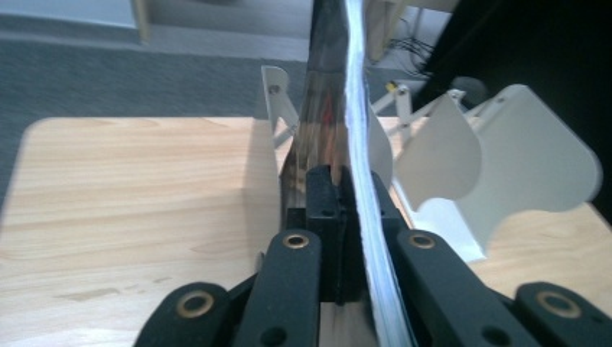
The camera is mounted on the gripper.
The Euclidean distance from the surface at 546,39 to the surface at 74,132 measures 164.3 cm.
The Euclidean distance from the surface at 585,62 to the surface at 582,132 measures 25.7 cm.
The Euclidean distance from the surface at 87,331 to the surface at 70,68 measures 132.7 cm.
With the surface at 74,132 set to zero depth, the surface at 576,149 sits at -5.0 cm.
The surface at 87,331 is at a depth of 25.5 cm.
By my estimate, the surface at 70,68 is 121.2 cm from the camera.
